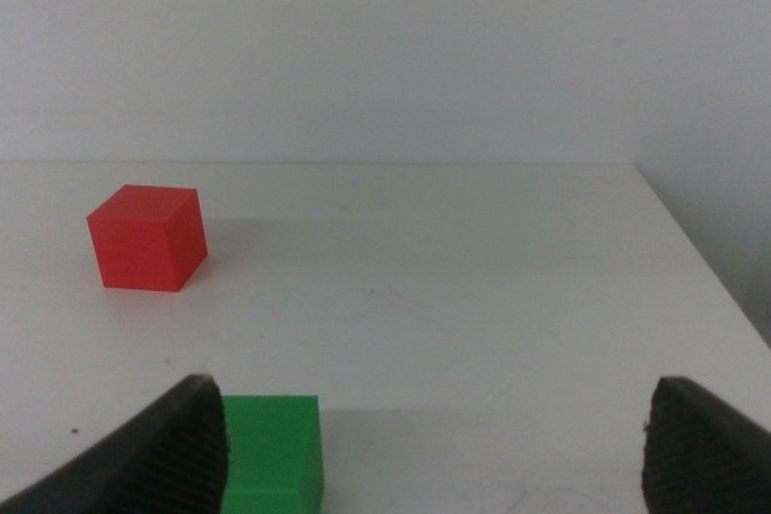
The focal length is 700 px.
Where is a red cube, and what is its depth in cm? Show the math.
Pixel: (144, 236)
Edge pixels: (91, 235), (207, 241)
Size in pixels = sqrt((207 - 91)^2 + (241 - 235)^2) = 116 px
Real size ≈ 7.3 cm
Depth = focal length * real size / size in pixels = 700 * 7.3 / 116 = 44.1 cm
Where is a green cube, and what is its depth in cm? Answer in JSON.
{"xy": [274, 452], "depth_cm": 26.5}
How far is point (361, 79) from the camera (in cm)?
61.8
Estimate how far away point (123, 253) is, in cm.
44.9
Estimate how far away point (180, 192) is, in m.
0.474
